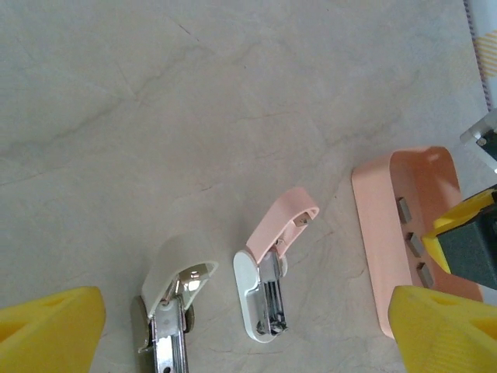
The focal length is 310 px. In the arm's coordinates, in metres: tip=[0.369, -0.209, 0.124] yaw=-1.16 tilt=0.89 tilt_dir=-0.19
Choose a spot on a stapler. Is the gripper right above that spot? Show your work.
Stapler: pixel (272, 272)
Spot straight below the gripper: (172, 289)
Offset right in the image: about 0.076 m
Offset up in the image: about 0.005 m
Image right, in the arm's axes = (cos(yaw), sin(yaw)) = (cos(-1.16), sin(-1.16)) = (0.399, -0.917)
Image up, in the arm's axes = (-sin(yaw), cos(yaw)) = (0.917, 0.399)
Move = offset right * image right + offset up * image up = 0.076 * (0.399, -0.917) + 0.005 * (0.917, 0.399) = (0.035, -0.068) m
Goal = tip + move = (0.369, -0.209) + (0.035, -0.068) = (0.404, -0.277) m
Distance to move = sqrt(0.035^2 + (-0.068)^2) = 0.076 m
Lined up (within 0.02 m)? 0.076 >= 0.02, so no
